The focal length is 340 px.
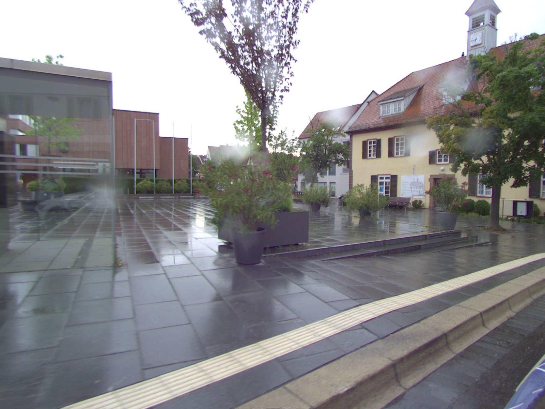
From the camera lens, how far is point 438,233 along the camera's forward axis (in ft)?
33.6

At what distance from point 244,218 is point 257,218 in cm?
32

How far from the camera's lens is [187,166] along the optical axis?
150 ft

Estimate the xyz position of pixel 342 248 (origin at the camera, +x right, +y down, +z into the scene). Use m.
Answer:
(1.61, 0.97, 7.71)

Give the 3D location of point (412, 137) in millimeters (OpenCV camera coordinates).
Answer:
(10872, -4969, 26055)

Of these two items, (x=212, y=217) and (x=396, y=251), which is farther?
(x=396, y=251)

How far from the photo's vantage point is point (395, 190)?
2743cm

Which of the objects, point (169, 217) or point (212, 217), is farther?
point (169, 217)

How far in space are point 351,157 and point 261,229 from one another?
26.6 m

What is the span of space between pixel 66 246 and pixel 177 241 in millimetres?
2188

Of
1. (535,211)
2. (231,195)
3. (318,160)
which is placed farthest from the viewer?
(318,160)

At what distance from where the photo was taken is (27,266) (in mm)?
5220

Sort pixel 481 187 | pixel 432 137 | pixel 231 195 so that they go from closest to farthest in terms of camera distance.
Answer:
1. pixel 231 195
2. pixel 481 187
3. pixel 432 137

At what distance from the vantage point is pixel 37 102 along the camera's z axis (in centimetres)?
573

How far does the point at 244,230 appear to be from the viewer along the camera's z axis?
5546 millimetres

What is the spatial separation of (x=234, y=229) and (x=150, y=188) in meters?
34.0

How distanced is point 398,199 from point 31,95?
2421 centimetres

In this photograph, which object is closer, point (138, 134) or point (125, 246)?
point (125, 246)

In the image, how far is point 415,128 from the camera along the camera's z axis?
85.0 feet

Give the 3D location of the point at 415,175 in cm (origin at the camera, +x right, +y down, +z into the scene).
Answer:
(1104, -219, 2608)

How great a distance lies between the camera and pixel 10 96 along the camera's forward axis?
542 centimetres

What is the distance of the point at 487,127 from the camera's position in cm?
1201

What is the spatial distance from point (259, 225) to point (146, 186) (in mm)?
32886
